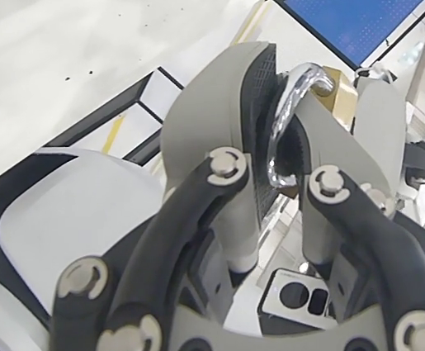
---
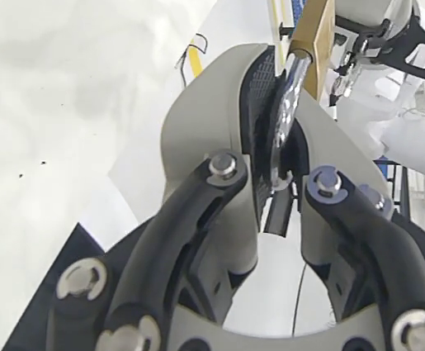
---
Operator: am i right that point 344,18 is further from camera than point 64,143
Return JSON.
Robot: {"estimate": false}
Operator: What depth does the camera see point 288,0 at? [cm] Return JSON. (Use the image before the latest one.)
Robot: {"estimate_cm": 362.0}
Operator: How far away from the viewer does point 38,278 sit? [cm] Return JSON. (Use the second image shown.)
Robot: {"estimate_cm": 33.8}
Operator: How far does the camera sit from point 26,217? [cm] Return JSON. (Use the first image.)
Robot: {"estimate_cm": 48.5}
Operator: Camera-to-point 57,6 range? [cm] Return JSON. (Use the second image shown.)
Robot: {"estimate_cm": 29.6}
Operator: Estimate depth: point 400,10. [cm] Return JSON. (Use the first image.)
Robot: {"estimate_cm": 298.6}
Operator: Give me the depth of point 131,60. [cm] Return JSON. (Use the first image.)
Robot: {"estimate_cm": 29.6}
